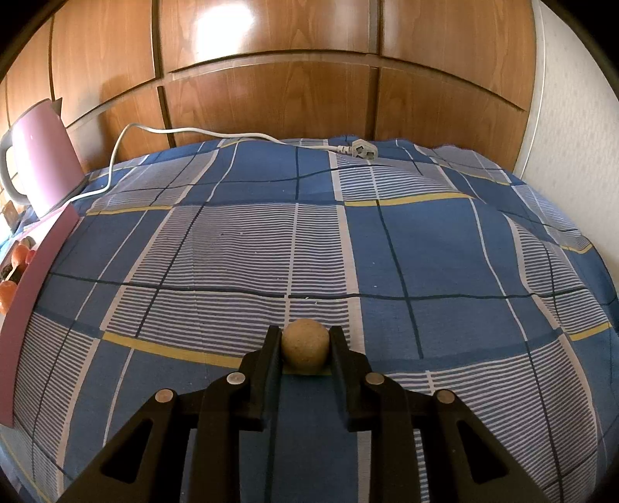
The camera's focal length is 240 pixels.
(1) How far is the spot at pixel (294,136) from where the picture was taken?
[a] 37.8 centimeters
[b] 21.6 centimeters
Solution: [a] 37.8 centimeters
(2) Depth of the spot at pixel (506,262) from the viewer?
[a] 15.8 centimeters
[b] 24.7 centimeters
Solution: [a] 15.8 centimeters
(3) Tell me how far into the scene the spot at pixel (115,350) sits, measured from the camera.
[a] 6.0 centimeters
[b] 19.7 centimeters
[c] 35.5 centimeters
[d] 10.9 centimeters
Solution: [d] 10.9 centimeters
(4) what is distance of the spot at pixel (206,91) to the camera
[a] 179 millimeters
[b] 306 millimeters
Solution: [b] 306 millimeters
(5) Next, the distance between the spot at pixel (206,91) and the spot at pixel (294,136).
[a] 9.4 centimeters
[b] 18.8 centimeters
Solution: [b] 18.8 centimeters
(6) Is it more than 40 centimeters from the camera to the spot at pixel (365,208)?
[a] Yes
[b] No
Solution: [b] No
